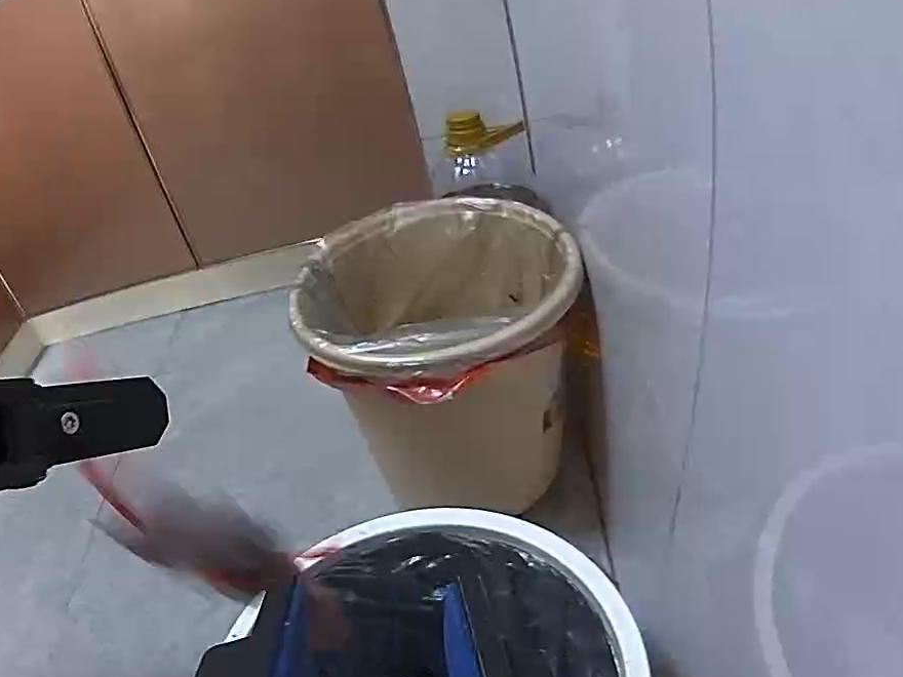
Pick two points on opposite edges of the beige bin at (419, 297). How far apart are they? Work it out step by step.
Real span: about 22.4 cm
Edge pixels: (305, 347), (562, 358)
Span in the image = sqrt((562 - 305)^2 + (358 - 347)^2) = 257 px
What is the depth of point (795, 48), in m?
0.112
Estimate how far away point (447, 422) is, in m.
0.550
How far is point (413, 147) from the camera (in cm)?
95.2
